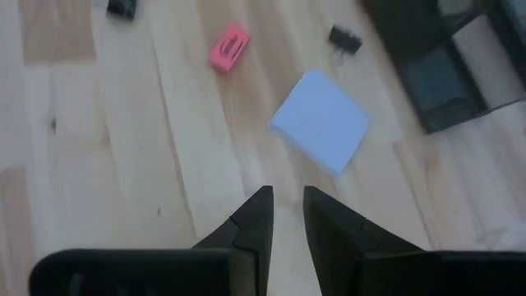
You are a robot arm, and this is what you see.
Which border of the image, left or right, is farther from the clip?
left
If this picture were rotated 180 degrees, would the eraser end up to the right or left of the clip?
right
